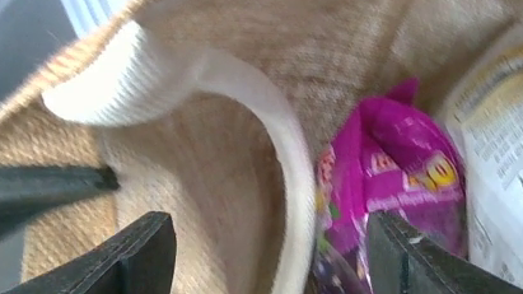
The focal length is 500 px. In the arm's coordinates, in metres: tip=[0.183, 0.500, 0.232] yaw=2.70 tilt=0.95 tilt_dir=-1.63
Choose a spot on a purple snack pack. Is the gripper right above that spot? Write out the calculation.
Purple snack pack: at (391, 161)
Where the gripper would land: (362, 197)
Offset right in the picture: about 0.009 m
Offset up in the picture: about 0.015 m
Picture right, in the arm's axes = (cos(yaw), sin(yaw)) = (cos(2.70), sin(2.70)) = (-0.904, 0.427)
Picture up, in the arm's axes = (-sin(yaw), cos(yaw)) = (-0.427, -0.904)
Move = offset right * picture right + offset up * picture up = 0.009 * (-0.904, 0.427) + 0.015 * (-0.427, -0.904) = (-0.015, -0.010) m
Goal = tip + move = (0.183, 0.500) + (-0.015, -0.010) = (0.168, 0.490) m
Distance to move = sqrt((-0.015)^2 + (-0.010)^2) = 0.018 m
Lined up (within 0.02 m)? 0.018 < 0.02, so yes
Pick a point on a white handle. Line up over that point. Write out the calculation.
White handle: at (136, 83)
Where the gripper would land: (362, 197)
Offset right in the picture: about -0.009 m
Offset up in the picture: about 0.037 m
Picture right, in the arm's axes = (cos(yaw), sin(yaw)) = (cos(2.70), sin(2.70)) = (-0.904, 0.427)
Picture up, in the arm's axes = (-sin(yaw), cos(yaw)) = (-0.427, -0.904)
Move = offset right * picture right + offset up * picture up = -0.009 * (-0.904, 0.427) + 0.037 * (-0.427, -0.904) = (-0.008, -0.037) m
Goal = tip + move = (0.183, 0.500) + (-0.008, -0.037) = (0.175, 0.463) m
Distance to move = sqrt((-0.008)^2 + (-0.037)^2) = 0.038 m
Lined up to begin with (within 0.02 m)? 0.038 >= 0.02, so no
